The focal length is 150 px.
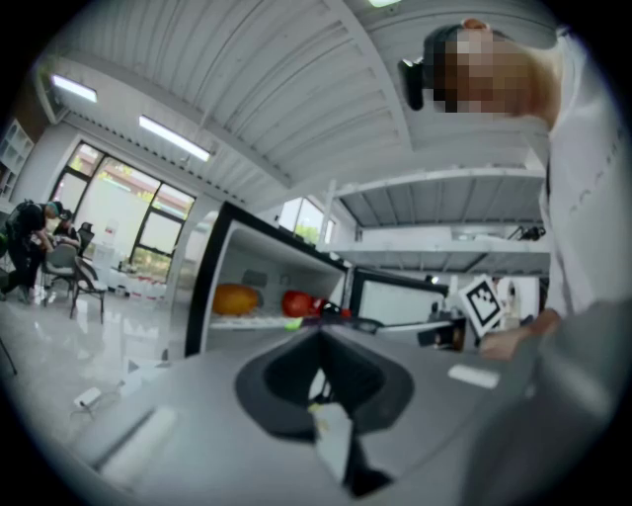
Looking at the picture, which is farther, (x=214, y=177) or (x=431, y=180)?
(x=214, y=177)

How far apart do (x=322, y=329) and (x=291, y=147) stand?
2308 mm

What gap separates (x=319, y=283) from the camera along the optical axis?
1.693 feet

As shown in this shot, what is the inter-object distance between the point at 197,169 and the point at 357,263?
3556 millimetres

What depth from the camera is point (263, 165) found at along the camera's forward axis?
80.64 inches

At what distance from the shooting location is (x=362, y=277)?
0.45m

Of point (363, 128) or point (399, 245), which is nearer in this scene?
point (399, 245)

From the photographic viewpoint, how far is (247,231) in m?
0.22

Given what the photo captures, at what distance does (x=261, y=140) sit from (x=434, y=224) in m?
2.32

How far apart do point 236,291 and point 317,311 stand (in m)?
0.24

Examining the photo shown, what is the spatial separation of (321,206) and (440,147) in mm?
4293

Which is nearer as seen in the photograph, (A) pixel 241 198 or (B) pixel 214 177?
(B) pixel 214 177

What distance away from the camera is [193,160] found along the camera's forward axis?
2080 mm

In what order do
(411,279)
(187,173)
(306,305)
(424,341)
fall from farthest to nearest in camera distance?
1. (187,173)
2. (411,279)
3. (306,305)
4. (424,341)

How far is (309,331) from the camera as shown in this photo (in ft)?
0.33

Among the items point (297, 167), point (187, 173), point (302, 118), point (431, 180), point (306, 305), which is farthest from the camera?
point (187, 173)

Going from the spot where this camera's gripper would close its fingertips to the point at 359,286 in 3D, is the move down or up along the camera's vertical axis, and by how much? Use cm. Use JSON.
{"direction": "down", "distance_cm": 5.0}

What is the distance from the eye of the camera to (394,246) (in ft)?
2.29

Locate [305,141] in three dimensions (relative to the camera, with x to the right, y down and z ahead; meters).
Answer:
(-0.156, -1.452, 1.683)

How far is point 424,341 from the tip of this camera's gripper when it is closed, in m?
0.14

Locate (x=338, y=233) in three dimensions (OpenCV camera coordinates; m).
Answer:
(0.872, -0.806, 6.223)

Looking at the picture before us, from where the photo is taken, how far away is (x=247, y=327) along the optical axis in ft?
0.74

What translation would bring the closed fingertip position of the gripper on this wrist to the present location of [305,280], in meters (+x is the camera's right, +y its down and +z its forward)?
(-0.053, 0.051, 0.446)

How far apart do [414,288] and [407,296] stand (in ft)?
0.14

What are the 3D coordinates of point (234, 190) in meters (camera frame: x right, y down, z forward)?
(-1.932, -1.457, 3.062)

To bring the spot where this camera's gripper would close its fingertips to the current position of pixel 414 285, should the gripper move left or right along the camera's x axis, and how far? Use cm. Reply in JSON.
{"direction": "right", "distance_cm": 33.1}

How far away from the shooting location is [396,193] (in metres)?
0.90
